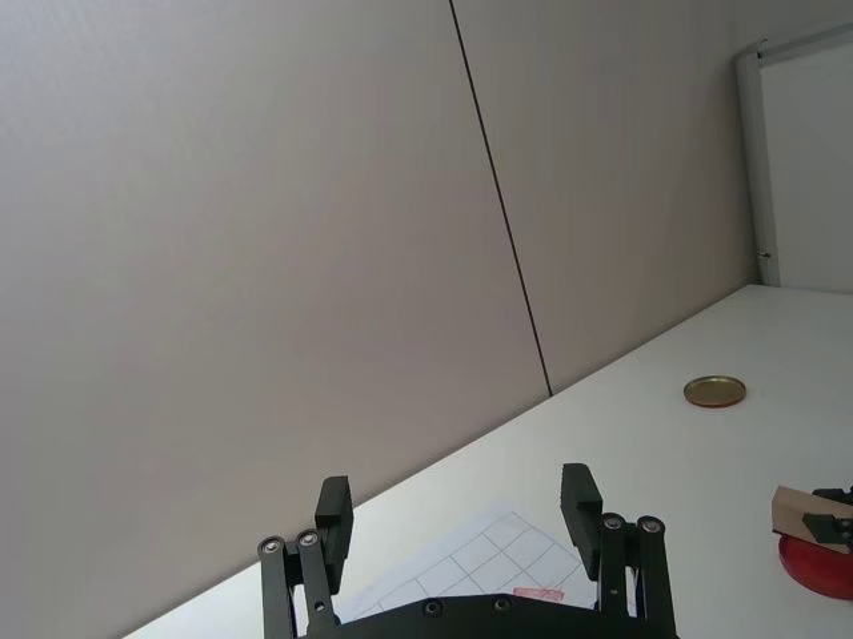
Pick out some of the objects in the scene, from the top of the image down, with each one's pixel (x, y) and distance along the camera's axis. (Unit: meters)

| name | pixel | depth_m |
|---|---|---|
| gold jar lid | [717, 390] | 0.592 |
| white grid paper | [499, 551] | 0.449 |
| red round lid | [824, 571] | 0.348 |

